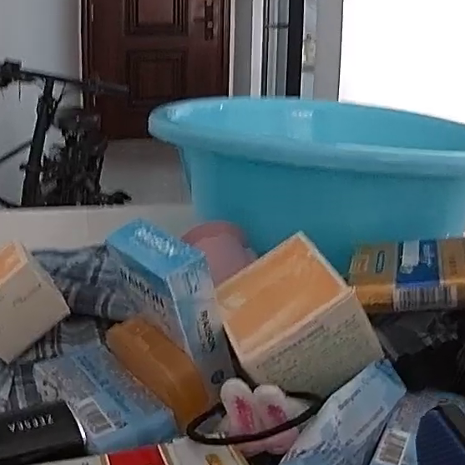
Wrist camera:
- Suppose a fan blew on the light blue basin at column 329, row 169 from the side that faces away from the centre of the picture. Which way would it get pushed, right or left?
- Left.
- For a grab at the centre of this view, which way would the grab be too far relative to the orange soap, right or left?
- Right.
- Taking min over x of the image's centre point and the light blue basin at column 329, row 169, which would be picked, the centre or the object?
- The centre.
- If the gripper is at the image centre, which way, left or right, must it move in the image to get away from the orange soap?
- Right.
